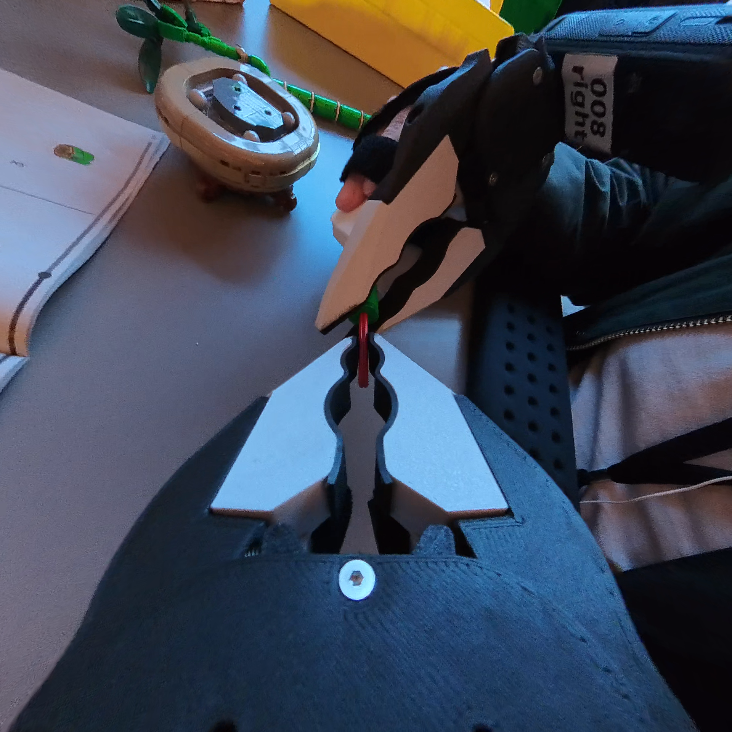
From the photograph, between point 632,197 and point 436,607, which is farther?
point 632,197

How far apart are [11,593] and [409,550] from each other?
0.178 meters

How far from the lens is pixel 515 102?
5.45 inches

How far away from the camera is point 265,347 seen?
201 mm

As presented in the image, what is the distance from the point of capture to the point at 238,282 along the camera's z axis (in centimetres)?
21.2

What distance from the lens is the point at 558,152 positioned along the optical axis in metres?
0.265

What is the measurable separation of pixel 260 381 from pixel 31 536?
116mm

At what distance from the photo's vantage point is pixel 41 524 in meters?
0.132

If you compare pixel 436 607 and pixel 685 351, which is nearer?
pixel 436 607

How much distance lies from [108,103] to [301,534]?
33.2 centimetres

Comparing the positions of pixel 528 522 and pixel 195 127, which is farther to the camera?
pixel 195 127

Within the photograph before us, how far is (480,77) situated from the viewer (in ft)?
0.424

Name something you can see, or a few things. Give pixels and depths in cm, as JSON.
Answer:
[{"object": "table", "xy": [198, 297], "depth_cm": 19.8}]

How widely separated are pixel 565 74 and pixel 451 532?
0.197 meters

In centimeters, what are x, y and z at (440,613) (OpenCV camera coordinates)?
(1.1, 3.7, 4.6)

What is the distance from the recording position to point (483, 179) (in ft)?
0.503

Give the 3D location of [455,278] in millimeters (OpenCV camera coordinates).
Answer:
(52, -51, 178)

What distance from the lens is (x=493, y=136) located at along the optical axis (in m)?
0.141
